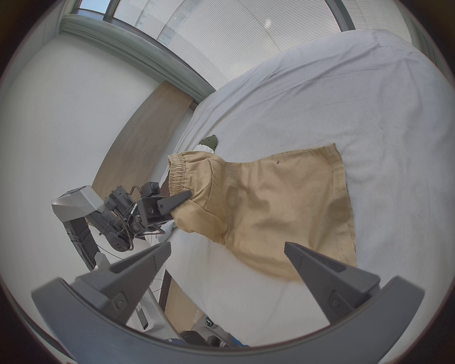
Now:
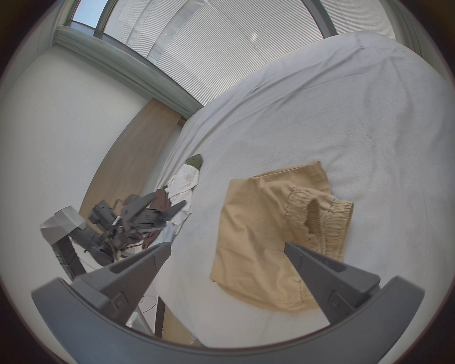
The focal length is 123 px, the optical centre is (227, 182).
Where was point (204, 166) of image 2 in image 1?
[219, 146]
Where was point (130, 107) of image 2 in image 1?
[142, 89]
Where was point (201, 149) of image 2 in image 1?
[216, 131]
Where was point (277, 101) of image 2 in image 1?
[295, 87]
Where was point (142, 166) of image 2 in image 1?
[153, 147]
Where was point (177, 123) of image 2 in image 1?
[189, 106]
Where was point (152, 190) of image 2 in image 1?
[163, 171]
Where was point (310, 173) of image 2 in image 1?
[326, 154]
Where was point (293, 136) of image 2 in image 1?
[311, 120]
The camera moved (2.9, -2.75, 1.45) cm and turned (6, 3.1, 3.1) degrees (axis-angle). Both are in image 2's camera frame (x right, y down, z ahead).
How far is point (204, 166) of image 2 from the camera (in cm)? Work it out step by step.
Match in image 1: (219, 146)
Lens distortion: small
Corrected for the turn = (219, 146) rotated by (-6, -3.1, -3.1) degrees = (211, 160)
Parallax in x = 211 - 204 = 7 px, too small to triangulate
Estimated depth ≈ 50.8 cm
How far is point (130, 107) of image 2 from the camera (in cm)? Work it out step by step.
Match in image 1: (142, 89)
Lens distortion: too large to triangulate
Estimated depth ≈ 91.9 cm
